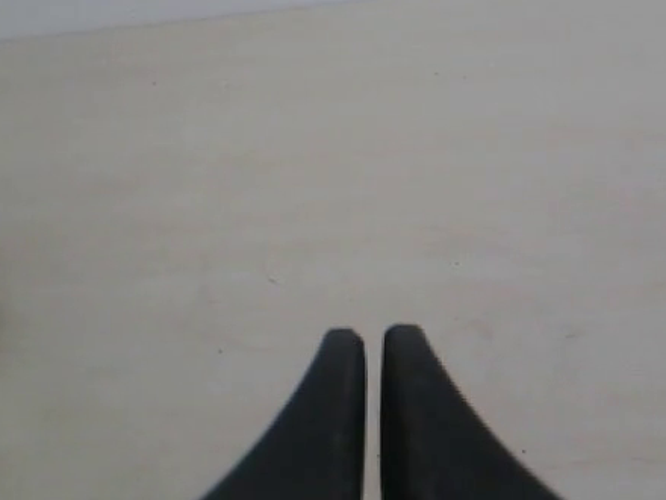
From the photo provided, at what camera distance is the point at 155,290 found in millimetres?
408

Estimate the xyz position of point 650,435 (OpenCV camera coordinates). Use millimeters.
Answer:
(121, 70, 288)

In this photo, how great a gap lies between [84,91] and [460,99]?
0.31 metres

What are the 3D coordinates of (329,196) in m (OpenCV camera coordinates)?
(-0.002, -0.032, 0.440)

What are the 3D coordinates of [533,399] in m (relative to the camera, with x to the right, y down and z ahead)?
(0.083, 0.061, 0.311)

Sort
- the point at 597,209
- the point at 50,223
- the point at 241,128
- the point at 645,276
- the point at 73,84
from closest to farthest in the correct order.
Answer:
the point at 645,276 < the point at 597,209 < the point at 50,223 < the point at 241,128 < the point at 73,84

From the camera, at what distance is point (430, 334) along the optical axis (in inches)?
13.65

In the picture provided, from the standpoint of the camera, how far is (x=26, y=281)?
0.43m

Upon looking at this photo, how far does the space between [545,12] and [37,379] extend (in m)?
0.44

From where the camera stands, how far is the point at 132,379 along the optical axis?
363 millimetres

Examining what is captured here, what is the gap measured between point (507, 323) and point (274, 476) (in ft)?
0.91

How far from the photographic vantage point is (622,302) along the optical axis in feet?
1.11

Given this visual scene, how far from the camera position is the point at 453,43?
1.822ft

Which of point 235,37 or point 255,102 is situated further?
point 235,37

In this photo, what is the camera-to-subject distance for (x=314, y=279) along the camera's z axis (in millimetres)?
390

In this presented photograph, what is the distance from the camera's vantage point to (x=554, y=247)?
0.37 m

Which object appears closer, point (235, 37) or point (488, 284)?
point (488, 284)

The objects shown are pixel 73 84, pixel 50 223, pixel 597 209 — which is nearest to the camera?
pixel 597 209

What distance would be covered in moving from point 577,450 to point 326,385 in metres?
0.22

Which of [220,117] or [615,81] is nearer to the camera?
[615,81]

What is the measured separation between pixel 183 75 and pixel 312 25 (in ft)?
0.39

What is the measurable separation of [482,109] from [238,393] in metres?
0.25

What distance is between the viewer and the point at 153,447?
1.089ft
